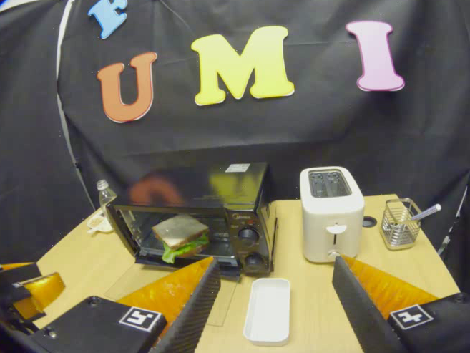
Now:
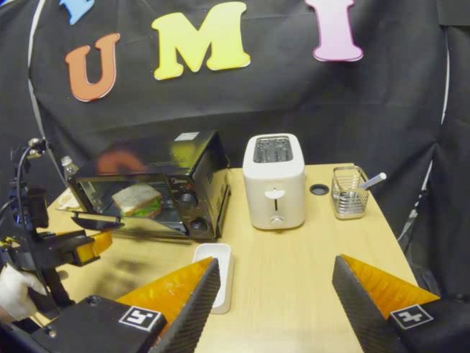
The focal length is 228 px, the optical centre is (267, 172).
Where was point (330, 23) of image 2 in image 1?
[371, 52]
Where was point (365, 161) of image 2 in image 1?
[406, 191]
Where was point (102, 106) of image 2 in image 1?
[137, 128]
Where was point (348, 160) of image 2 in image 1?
[391, 191]
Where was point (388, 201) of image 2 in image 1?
[427, 229]
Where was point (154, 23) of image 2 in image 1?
[194, 45]
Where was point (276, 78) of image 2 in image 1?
[321, 107]
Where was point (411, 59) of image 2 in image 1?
[447, 85]
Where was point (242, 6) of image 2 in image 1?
[283, 31]
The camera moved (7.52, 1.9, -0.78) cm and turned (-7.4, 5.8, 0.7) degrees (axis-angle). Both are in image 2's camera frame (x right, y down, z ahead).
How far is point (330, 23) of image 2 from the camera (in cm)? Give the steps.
Match in image 1: (371, 52)
Lens distortion: too large to triangulate
Depth by eye ≈ 57.7 cm
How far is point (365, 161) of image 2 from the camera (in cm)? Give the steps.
Match in image 1: (406, 191)
Lens distortion: too large to triangulate
Depth by eye ≈ 82.8 cm
